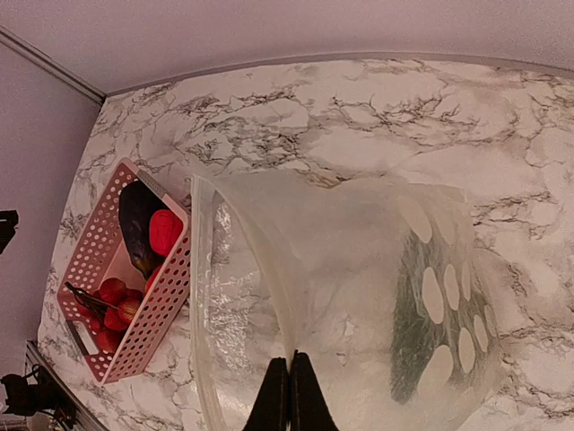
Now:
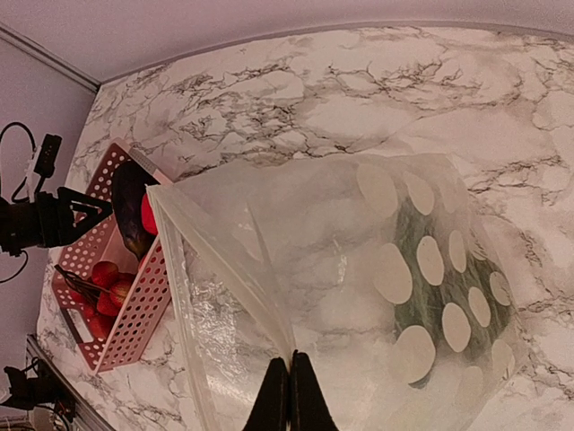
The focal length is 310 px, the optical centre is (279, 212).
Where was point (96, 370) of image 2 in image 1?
[102, 382]
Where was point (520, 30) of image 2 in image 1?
[519, 66]
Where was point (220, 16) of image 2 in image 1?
[227, 39]
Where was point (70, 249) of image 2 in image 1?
[76, 263]
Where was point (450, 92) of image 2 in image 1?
[448, 128]
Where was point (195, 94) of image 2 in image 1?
[201, 116]
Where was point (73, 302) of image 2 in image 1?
[78, 314]
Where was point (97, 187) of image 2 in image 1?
[104, 204]
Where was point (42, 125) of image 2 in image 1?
[46, 132]
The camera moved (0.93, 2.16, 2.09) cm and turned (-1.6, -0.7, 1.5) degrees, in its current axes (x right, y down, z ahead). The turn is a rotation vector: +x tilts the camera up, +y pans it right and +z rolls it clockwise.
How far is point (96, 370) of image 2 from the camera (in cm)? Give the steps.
Same point in image 1: (102, 382)
Lens distortion: too large to triangulate
Depth by eye ≈ 32.9 cm
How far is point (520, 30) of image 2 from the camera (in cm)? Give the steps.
Same point in image 1: (519, 66)
Lens distortion: too large to triangulate
Depth by eye ≈ 26.7 cm
